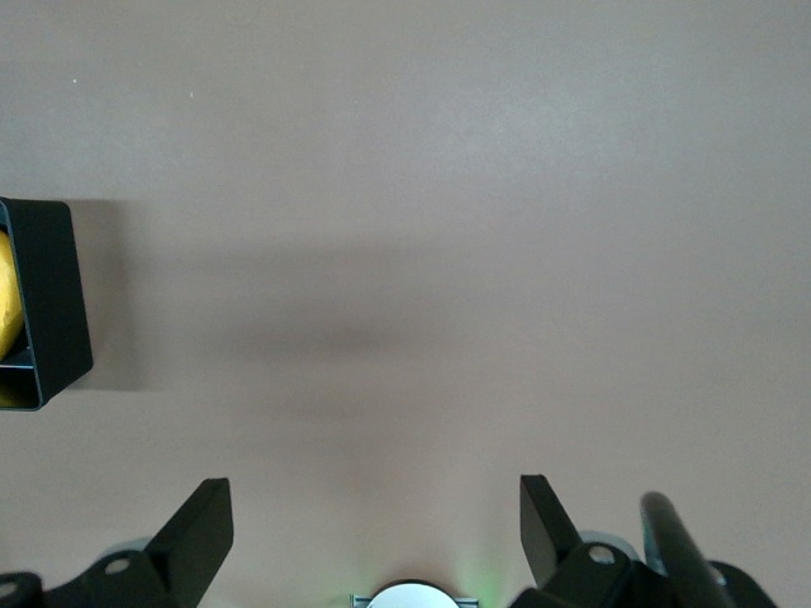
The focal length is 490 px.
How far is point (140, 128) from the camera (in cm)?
57.2
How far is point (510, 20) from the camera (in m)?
0.520
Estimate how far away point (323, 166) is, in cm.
57.0
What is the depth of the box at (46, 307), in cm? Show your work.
Real size: about 23.2 cm
Edge pixels: (46, 202), (46, 403)
Apparent size = 403 - 202 = 201 px
Distance from the camera = focal length * real size / apparent size = 490 * 23.2 / 201 = 56.6 cm
